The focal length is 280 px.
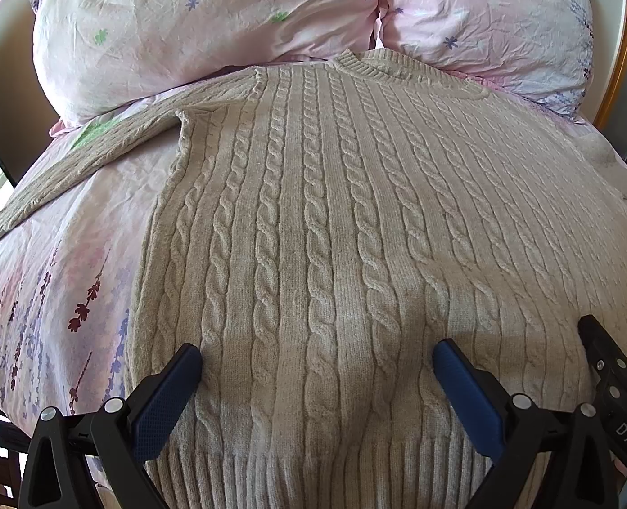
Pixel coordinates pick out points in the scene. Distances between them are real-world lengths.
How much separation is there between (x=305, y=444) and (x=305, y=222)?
109 millimetres

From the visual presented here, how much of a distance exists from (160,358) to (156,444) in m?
0.05

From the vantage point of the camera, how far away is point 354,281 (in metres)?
0.13

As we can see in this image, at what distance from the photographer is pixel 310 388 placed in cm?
9.8

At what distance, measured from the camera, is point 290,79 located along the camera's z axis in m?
0.29

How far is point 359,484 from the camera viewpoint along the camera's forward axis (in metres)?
0.08

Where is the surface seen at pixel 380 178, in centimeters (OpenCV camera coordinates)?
(4.3, -5.0, 17.3)

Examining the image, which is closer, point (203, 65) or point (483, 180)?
point (483, 180)

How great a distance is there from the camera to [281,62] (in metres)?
0.34

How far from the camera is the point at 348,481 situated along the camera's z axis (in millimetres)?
80

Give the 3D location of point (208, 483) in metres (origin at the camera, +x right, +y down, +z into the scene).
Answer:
(-0.042, 0.090, 0.076)

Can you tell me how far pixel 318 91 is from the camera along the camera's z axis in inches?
10.55

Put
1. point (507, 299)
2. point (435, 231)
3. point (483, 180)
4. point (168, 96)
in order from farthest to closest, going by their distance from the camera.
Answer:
point (168, 96), point (483, 180), point (435, 231), point (507, 299)

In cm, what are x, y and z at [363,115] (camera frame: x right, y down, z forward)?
(4.5, -12.7, 22.9)

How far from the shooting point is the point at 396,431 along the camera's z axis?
0.09 m

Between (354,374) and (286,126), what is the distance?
0.655 feet

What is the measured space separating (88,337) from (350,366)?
0.14 m

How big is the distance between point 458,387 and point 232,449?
0.290 ft

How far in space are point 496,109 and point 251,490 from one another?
1.391ft

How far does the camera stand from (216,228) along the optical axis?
0.15 meters

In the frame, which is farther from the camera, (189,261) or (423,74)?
(423,74)

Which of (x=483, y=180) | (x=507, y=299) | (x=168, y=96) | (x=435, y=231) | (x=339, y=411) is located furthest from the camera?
(x=168, y=96)
